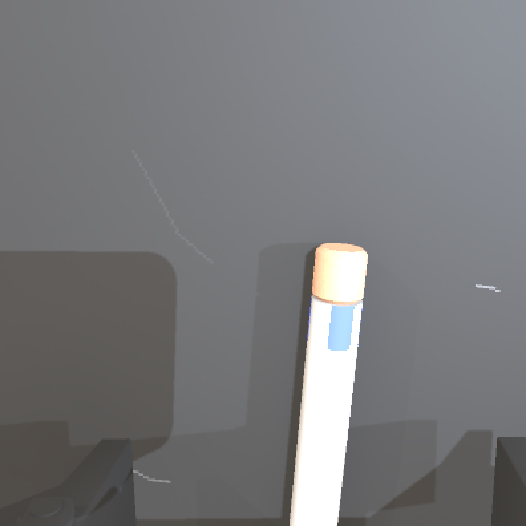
the point at x=128, y=149 left/right of gripper ... left
in-plane offset from the gripper axis to the pen at x=323, y=425 (meters) ... right 0.002 and up 0.012
the point at x=165, y=263 or the point at x=518, y=51 nearest fingertips ... point at x=165, y=263
fingertip plane to the point at x=128, y=149 (meters) ... 0.012
